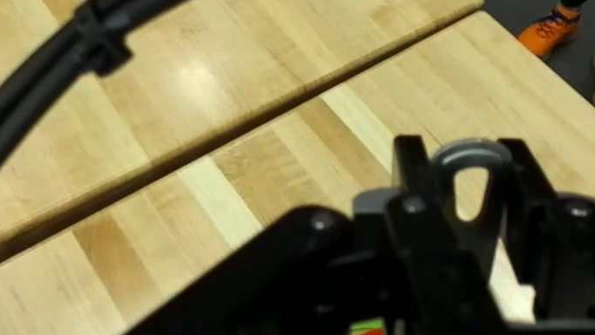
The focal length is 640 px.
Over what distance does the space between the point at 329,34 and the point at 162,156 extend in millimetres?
181

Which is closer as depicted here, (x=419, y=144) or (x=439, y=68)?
(x=419, y=144)

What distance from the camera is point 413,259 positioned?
0.10 meters

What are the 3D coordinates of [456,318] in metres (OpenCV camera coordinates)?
(0.022, 0.021, 0.089)

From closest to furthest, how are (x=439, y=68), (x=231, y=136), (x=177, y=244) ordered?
(x=177, y=244) → (x=231, y=136) → (x=439, y=68)

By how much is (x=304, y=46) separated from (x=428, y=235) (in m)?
0.44

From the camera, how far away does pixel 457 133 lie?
1.651 ft

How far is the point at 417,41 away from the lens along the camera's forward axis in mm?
566

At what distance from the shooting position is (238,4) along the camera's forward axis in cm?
55.3

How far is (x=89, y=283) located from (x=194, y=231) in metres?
0.07

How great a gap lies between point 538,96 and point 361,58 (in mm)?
157

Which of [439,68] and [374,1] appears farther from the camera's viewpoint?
[374,1]

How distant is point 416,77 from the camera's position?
0.53 meters

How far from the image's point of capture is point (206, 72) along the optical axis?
0.51 metres

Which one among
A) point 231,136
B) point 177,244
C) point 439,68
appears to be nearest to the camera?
point 177,244

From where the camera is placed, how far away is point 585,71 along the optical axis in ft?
6.37

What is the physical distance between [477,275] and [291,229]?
3.6 cm

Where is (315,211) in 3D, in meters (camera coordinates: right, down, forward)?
(0.004, 0.008, 0.122)

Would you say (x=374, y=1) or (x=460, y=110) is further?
(x=374, y=1)

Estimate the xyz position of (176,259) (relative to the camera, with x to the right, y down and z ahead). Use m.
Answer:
(-0.079, 0.060, 0.434)

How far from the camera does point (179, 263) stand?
1.420 ft

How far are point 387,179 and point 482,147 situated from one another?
1.028 ft

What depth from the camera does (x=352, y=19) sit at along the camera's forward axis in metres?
0.56
